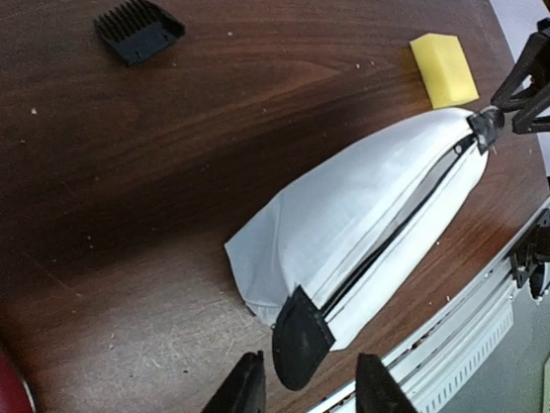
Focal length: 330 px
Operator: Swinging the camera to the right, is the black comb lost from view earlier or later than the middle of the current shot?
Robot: Earlier.
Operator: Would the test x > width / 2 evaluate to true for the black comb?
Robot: No.
